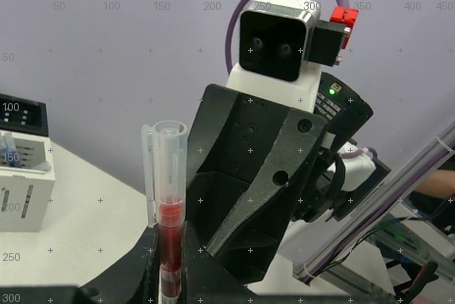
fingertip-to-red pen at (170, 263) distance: 1 centimetre.
